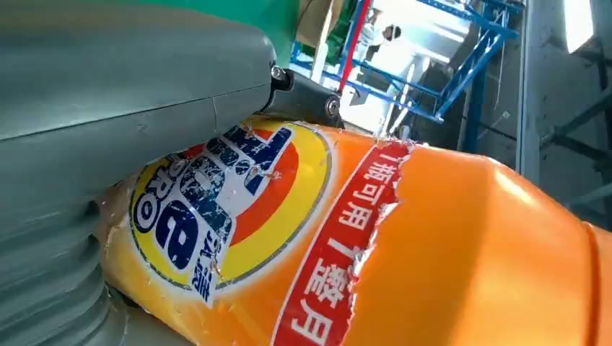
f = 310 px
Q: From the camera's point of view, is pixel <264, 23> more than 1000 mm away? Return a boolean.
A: false
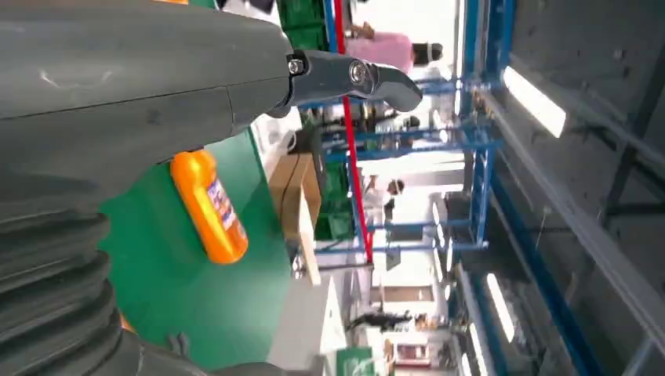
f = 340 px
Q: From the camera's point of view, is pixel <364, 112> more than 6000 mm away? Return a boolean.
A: false
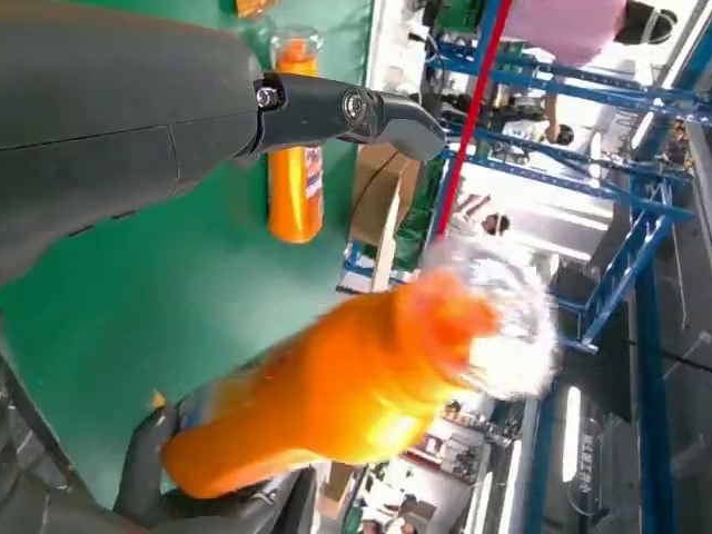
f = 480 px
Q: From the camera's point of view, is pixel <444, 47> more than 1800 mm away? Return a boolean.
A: true
